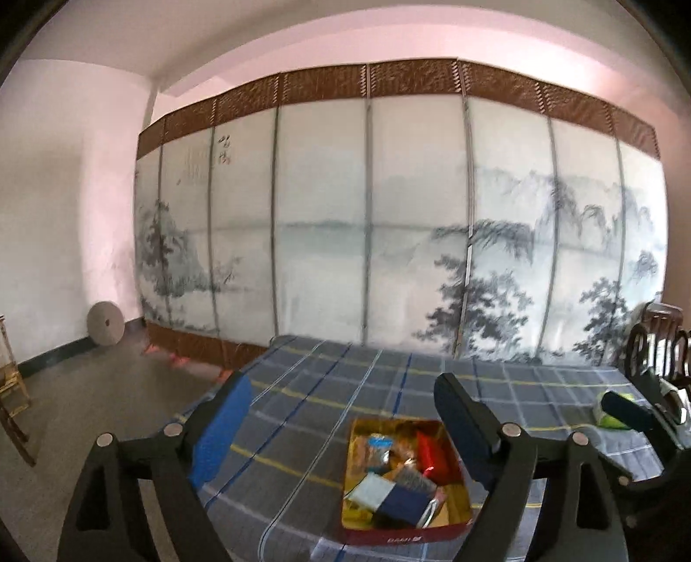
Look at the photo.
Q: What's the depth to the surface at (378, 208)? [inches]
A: About 49.4 inches.
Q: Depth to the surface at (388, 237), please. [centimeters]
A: About 126.6 centimeters.
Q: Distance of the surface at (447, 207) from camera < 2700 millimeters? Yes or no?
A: Yes.
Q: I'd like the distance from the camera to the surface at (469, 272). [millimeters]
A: About 1154 millimeters.
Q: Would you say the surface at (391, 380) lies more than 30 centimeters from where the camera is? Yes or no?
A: Yes.
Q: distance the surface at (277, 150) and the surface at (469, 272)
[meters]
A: About 1.159 meters.
